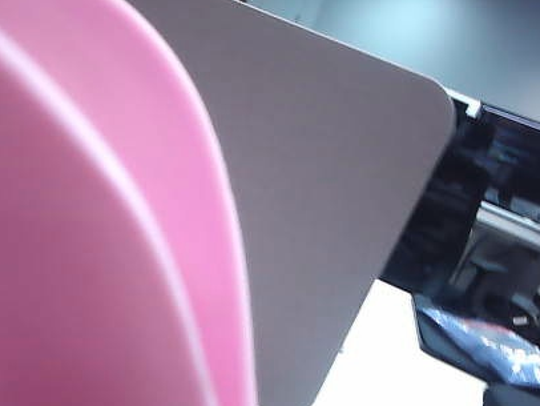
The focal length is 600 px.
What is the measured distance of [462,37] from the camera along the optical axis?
5.27 meters

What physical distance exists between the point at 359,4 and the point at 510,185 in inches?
104.49

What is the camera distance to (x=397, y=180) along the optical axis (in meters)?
0.50

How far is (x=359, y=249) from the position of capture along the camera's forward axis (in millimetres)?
514

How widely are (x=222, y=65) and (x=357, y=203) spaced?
0.16 m

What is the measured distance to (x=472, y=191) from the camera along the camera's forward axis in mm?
2758

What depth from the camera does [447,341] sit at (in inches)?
41.12

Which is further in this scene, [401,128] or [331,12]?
[331,12]

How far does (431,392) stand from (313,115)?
1.679 feet

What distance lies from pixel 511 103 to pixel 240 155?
16.322 ft

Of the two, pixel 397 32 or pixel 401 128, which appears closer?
pixel 401 128

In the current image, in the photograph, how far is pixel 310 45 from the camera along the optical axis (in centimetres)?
48.0

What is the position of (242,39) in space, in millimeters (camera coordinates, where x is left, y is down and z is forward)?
(22, -128, 486)

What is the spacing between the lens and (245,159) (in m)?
0.51

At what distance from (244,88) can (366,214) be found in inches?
5.66

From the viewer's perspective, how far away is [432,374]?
908 millimetres

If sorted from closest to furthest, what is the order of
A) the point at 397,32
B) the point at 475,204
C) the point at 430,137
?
the point at 430,137, the point at 475,204, the point at 397,32

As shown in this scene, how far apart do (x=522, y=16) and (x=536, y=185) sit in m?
1.91

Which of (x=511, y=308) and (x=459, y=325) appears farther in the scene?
(x=511, y=308)

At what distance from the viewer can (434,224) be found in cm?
281.7

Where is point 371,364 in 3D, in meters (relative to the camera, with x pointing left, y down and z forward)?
(-0.141, 0.223, 0.843)

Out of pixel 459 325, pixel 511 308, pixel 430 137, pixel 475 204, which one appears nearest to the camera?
pixel 430 137

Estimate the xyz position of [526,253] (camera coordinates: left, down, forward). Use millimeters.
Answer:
(-1486, 300, 3677)
